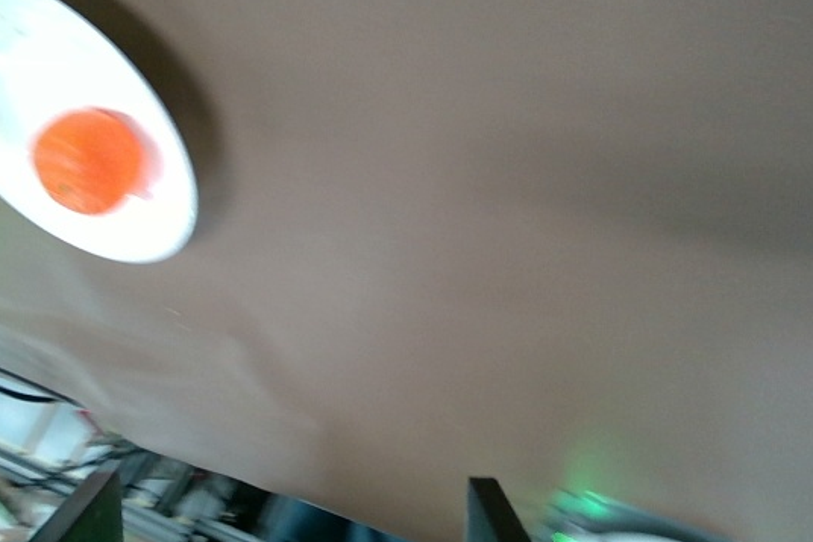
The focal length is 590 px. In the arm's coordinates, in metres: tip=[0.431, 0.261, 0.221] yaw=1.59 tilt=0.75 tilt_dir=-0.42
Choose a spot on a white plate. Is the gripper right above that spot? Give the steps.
White plate: at (2, 59)
Going straight down, the gripper lands at: (468, 110)
Offset right in the picture ≈ -0.320 m
Offset up in the picture ≈ -0.019 m (measured in the arm's xy plane; from this camera angle, the point appears above the landing spot)
Picture right, in the arm's axes = (cos(yaw), sin(yaw)) = (cos(1.59), sin(1.59)) = (-0.019, 1.000)
Picture up, in the arm's axes = (-sin(yaw), cos(yaw)) = (-1.000, -0.019)
Move = offset right × picture right + offset up × picture up = -0.320 × (-0.019, 1.000) + (-0.019) × (-1.000, -0.019) = (0.025, -0.320) m
Goal = tip + move = (0.431, 0.261) + (0.025, -0.320) = (0.456, -0.059) m
Distance to move = √(0.025² + (-0.320)²) = 0.321 m
Lined up (within 0.02 m)? 0.321 ≥ 0.02, so no
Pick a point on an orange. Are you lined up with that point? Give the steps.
Orange: at (88, 155)
Going straight down, the gripper lands at: (468, 110)
Offset right in the picture ≈ -0.234 m
Offset up in the picture ≈ -0.056 m
Picture right, in the arm's axes = (cos(yaw), sin(yaw)) = (cos(1.59), sin(1.59)) = (-0.019, 1.000)
Picture up, in the arm's axes = (-sin(yaw), cos(yaw)) = (-1.000, -0.019)
Move = offset right × picture right + offset up × picture up = -0.234 × (-0.019, 1.000) + (-0.056) × (-1.000, -0.019) = (0.060, -0.233) m
Goal = tip + move = (0.431, 0.261) + (0.060, -0.233) = (0.491, 0.028) m
Distance to move = √(0.060² + (-0.233)²) = 0.241 m
Lined up (within 0.02 m)? 0.241 ≥ 0.02, so no
